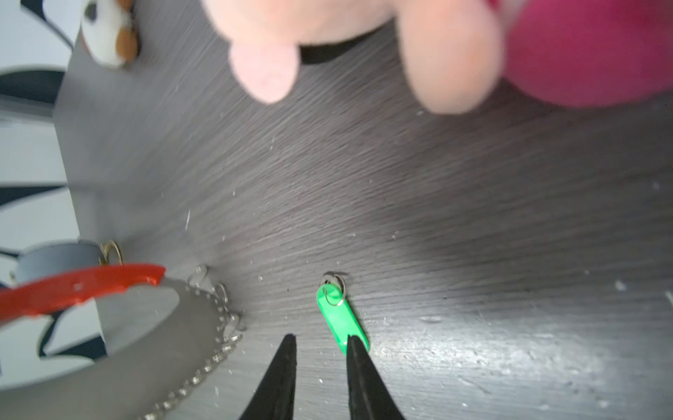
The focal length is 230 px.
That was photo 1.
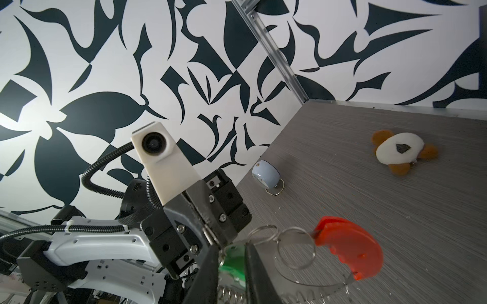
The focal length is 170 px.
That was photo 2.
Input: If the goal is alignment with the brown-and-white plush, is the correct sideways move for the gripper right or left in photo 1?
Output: Left
